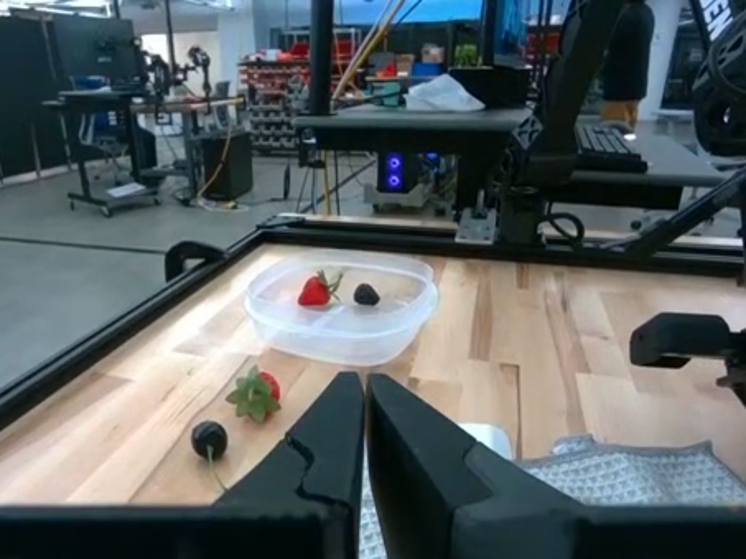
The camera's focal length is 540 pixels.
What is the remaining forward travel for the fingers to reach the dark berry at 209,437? ~20.9 cm
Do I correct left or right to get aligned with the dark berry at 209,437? left
